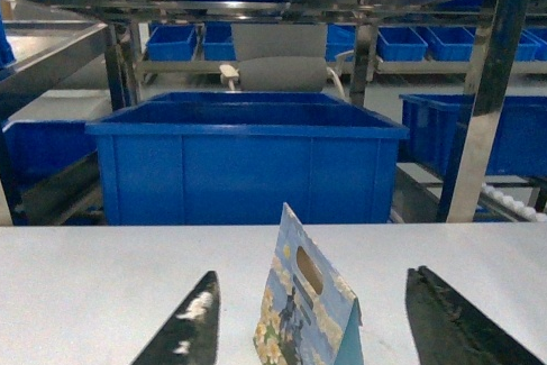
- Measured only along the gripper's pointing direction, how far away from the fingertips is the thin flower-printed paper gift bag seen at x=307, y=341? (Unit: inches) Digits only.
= 6.2
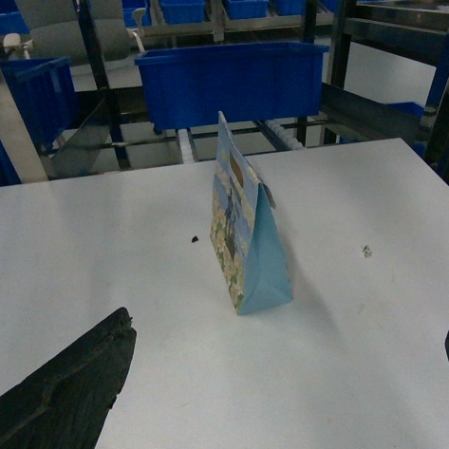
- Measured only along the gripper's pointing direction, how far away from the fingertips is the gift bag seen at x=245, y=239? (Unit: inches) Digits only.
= 8.1
